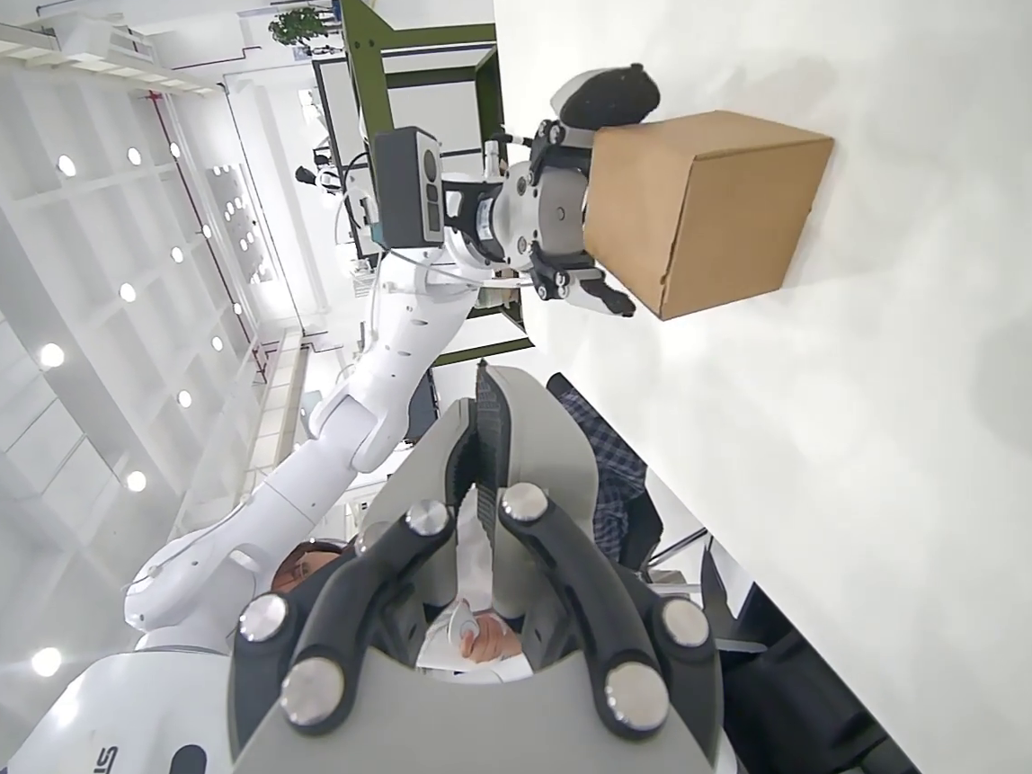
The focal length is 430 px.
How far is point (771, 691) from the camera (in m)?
0.618
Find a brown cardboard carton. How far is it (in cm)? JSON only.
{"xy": [699, 205], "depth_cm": 18.5}
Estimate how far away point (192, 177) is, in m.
5.716
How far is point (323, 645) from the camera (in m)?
0.062
